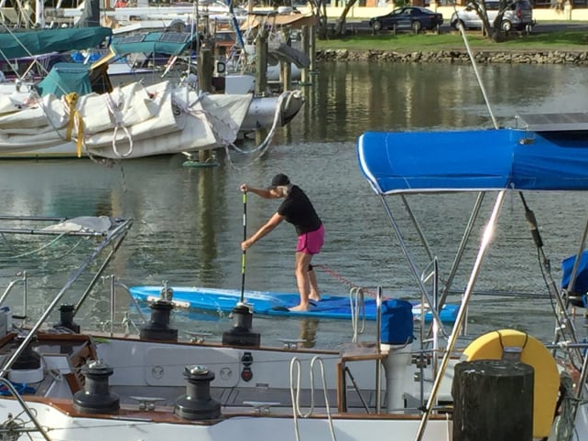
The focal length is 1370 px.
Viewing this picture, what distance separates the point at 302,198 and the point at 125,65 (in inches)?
935

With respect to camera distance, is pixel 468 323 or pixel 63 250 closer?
pixel 468 323

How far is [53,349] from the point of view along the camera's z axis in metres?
11.0

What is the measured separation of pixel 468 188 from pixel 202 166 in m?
22.7

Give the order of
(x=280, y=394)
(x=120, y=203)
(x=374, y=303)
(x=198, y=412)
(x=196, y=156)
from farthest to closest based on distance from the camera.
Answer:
(x=196, y=156) → (x=120, y=203) → (x=374, y=303) → (x=280, y=394) → (x=198, y=412)

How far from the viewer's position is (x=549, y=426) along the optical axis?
9577 mm

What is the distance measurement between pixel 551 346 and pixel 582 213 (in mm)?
15337

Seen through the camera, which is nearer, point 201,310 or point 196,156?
point 201,310

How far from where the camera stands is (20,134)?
12.4m

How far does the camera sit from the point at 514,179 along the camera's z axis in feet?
30.8

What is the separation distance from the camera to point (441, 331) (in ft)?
33.9

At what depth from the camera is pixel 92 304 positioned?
725 inches

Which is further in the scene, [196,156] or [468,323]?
[196,156]

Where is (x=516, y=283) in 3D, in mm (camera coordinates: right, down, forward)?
(3095, 875, 19199)

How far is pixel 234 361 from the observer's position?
11494 millimetres

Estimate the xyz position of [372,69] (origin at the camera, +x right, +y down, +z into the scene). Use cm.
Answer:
(369, -710, 6483)

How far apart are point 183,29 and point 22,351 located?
130 ft

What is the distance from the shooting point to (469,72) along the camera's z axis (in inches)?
2421

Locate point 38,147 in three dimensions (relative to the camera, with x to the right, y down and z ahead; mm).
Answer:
(-2333, -664, 12460)

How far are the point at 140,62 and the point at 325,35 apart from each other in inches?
1447

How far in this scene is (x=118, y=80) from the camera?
38102 mm

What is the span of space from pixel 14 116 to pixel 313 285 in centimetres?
647

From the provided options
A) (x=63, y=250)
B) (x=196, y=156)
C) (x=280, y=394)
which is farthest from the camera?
(x=196, y=156)
